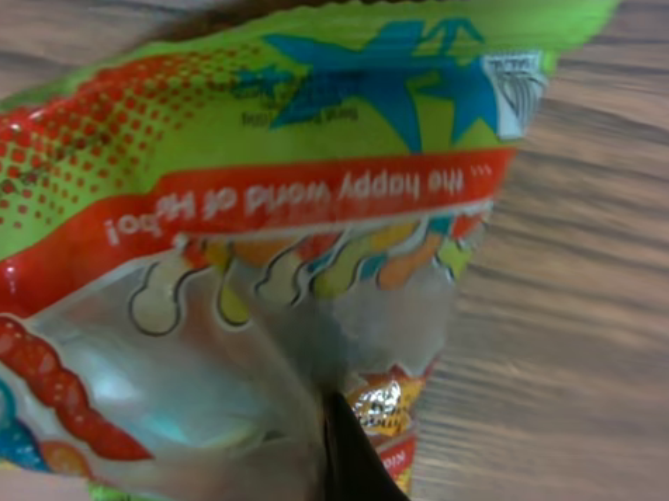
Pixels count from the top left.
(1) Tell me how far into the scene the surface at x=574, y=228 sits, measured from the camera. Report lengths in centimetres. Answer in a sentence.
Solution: Seen from the camera, the surface at x=574, y=228 lies at a depth of 9.7 centimetres.
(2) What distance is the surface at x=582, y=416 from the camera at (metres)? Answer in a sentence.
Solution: The camera sees the surface at x=582, y=416 at a depth of 0.129 metres.
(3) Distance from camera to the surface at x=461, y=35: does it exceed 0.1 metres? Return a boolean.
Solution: False
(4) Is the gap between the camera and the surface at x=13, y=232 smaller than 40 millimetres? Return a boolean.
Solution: False
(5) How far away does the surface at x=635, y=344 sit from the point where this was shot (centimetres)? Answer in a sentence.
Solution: The surface at x=635, y=344 sits 11.5 centimetres from the camera.
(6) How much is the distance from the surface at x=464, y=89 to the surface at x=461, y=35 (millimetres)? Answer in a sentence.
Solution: The real-world distance between the surface at x=464, y=89 and the surface at x=461, y=35 is approximately 8 millimetres.
